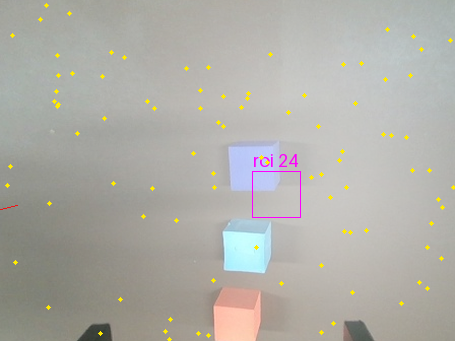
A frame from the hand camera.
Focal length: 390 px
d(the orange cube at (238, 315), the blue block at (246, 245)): 0.12 metres
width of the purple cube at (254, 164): 0.07 metres
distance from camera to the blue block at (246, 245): 0.55 metres
